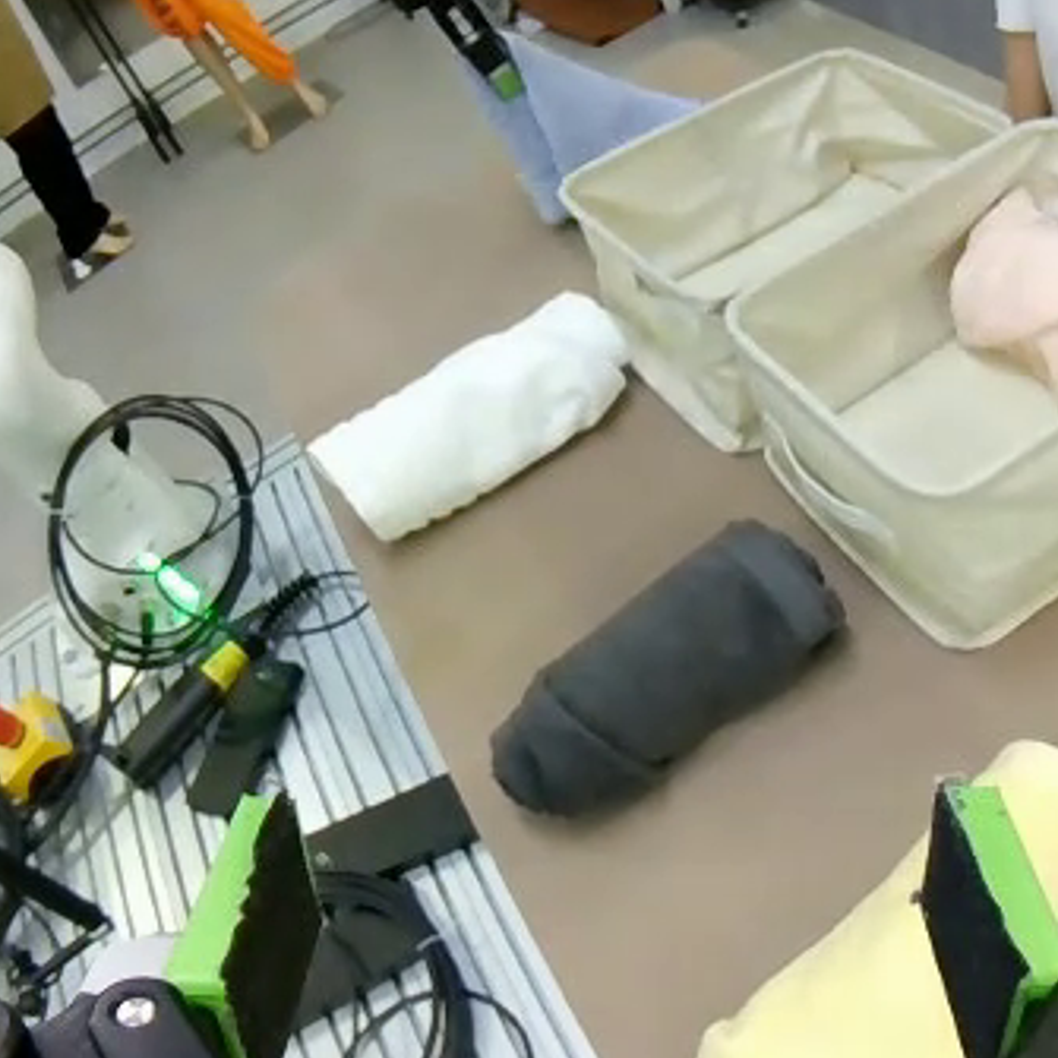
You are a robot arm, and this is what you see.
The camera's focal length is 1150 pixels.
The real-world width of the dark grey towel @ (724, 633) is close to 8.3 cm.
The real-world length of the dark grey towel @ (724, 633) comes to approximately 21.1 cm.
